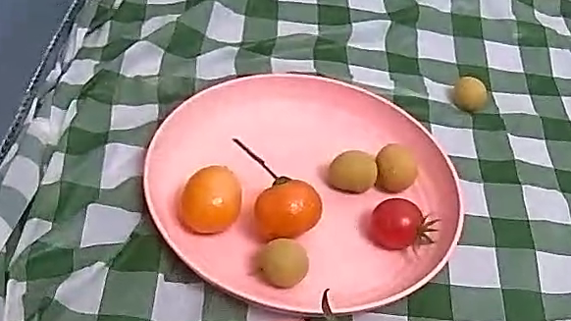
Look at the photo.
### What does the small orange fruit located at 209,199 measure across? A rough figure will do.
I'd estimate 4cm.

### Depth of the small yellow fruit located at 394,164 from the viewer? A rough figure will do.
The small yellow fruit located at 394,164 sits about 48cm away.

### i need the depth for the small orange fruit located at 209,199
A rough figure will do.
Its depth is about 43cm.

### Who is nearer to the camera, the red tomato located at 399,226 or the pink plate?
The red tomato is nearer the lens.

